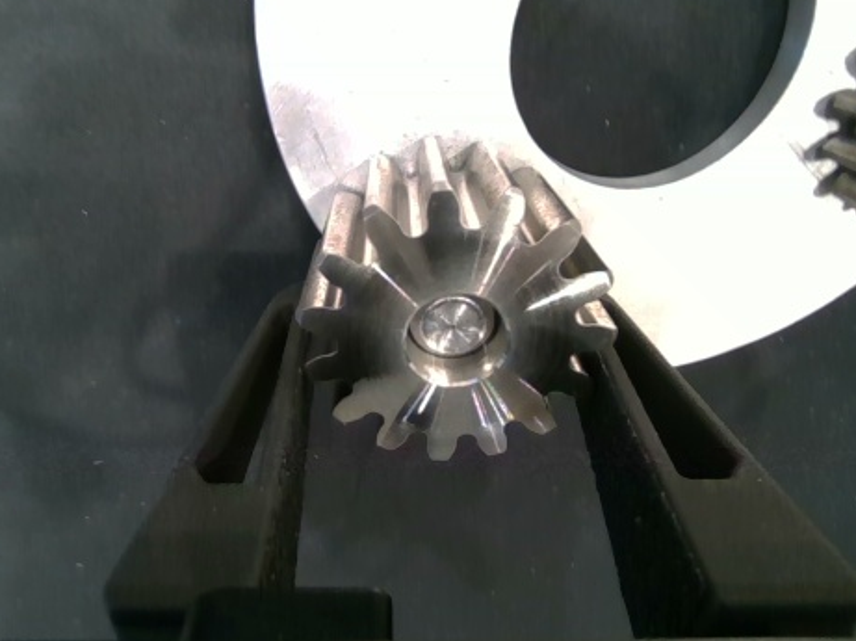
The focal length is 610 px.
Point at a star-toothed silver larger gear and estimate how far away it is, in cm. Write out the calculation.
Location: (453, 294)
Opposite edges: (327, 225), (579, 386)
Span in the image = √((579 − 327)² + (386 − 225)²) = 299 px
Actual span ≈ 4.8 cm
Depth = focal length × actual span ÷ span in the image = 610 × 4.8 ÷ 299 = 9.8 cm
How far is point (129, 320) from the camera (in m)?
0.143
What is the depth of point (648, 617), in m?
0.080
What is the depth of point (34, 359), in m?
0.149
